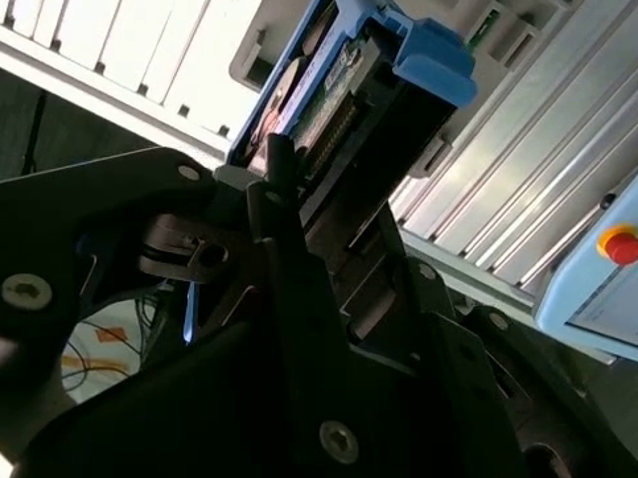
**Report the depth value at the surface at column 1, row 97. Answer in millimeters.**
Its depth is about 1257 millimeters.

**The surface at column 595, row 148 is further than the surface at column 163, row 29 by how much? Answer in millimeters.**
That's about 76 millimeters.

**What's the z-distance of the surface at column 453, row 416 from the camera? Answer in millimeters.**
82 millimeters from the camera.

